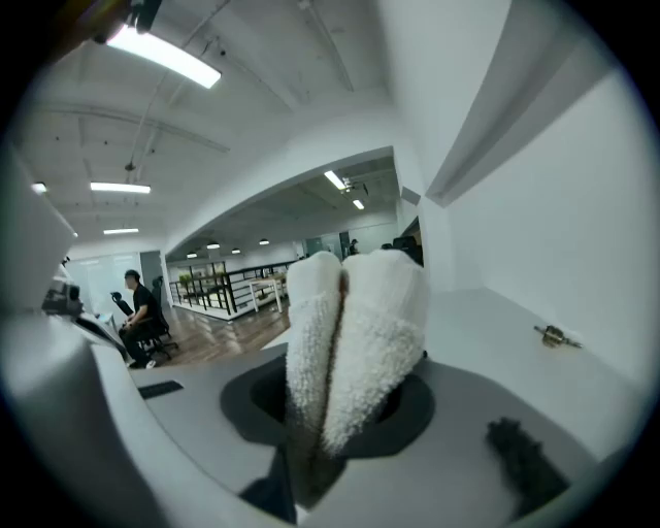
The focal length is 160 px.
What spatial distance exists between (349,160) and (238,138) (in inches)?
92.39

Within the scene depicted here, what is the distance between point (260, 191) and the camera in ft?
6.933

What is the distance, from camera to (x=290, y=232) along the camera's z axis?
5.809 metres

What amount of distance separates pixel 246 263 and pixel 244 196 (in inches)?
159.66

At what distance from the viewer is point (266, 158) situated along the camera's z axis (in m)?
2.019

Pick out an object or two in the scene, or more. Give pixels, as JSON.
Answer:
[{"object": "cloth", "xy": [356, 331]}, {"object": "seated person", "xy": [139, 310]}]

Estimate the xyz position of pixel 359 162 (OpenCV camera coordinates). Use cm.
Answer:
(32.5, -129.2, 170.5)

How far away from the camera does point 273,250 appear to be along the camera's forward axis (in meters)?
5.577

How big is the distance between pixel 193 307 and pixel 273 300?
2.743m

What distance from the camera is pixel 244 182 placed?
2237mm

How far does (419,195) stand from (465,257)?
29.47 inches

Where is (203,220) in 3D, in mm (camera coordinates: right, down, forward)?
(-2949, -1052, 2858)

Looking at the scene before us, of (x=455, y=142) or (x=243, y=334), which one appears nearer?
(x=455, y=142)

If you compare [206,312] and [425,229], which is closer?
[425,229]

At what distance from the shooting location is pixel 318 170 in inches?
71.07

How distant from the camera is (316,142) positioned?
1694 millimetres

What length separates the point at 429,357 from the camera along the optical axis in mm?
336

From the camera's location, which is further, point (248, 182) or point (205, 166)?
point (205, 166)
